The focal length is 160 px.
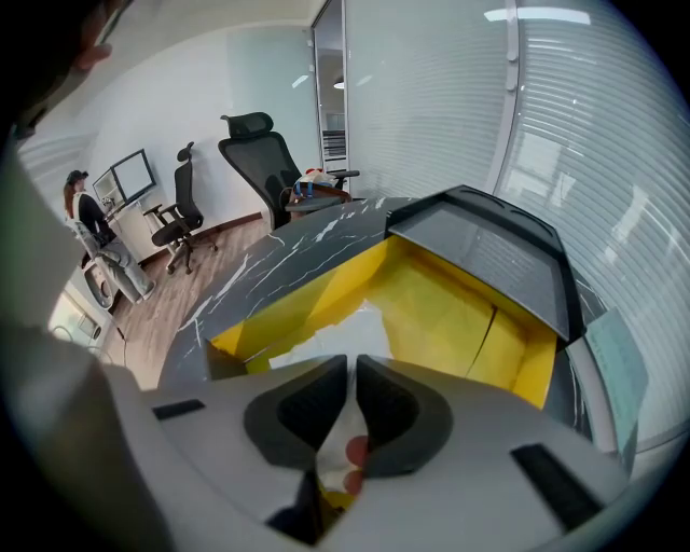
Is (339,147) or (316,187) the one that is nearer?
(316,187)

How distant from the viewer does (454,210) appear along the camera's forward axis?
196mm

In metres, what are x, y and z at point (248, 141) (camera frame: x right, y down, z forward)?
(-0.545, -0.712, 0.655)

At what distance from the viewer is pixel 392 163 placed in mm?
726

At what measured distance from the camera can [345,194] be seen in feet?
2.624

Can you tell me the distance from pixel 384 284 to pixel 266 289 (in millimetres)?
145

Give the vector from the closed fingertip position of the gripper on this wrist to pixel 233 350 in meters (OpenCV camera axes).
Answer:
(-0.091, 0.014, 0.007)

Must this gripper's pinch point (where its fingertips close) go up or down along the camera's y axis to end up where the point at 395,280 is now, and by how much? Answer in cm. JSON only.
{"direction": "up", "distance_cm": 4.3}

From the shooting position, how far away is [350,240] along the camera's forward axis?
0.258 m

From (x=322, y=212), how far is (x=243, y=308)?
25.2 centimetres

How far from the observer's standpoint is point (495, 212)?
0.565 feet

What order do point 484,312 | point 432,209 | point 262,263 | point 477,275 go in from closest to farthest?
point 477,275 < point 484,312 < point 432,209 < point 262,263

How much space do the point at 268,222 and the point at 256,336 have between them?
6.993ft

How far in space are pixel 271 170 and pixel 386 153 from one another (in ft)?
2.112

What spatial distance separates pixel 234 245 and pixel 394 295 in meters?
1.981

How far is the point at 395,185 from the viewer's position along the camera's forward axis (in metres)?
0.782

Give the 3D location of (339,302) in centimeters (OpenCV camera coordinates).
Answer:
(-1.0, 3.2, 17.1)

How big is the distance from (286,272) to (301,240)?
0.074m

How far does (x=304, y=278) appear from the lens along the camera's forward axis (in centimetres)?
20.3

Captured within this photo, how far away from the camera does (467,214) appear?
19.1 cm

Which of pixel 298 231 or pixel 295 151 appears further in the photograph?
pixel 295 151

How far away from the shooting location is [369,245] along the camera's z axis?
0.246 meters

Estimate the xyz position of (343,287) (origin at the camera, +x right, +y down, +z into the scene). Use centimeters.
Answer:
(-0.5, 1.6, 16.8)

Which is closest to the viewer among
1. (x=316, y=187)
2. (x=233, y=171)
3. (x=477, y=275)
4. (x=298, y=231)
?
(x=477, y=275)

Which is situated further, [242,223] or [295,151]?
[242,223]

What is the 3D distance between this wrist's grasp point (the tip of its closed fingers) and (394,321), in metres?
0.069

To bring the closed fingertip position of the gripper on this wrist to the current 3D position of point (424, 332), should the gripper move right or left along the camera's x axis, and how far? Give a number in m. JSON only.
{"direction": "right", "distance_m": 0.080}
